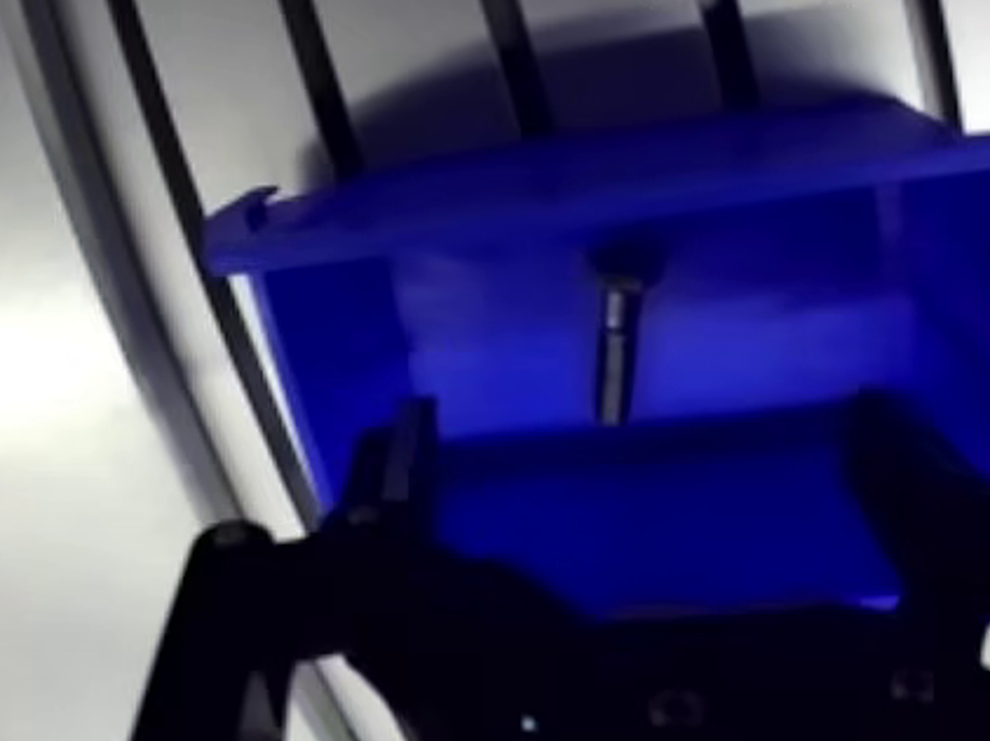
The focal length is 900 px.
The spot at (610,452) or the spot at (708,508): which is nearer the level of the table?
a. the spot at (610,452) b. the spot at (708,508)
a. the spot at (610,452)
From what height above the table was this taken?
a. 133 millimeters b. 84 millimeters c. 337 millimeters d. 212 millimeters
d. 212 millimeters
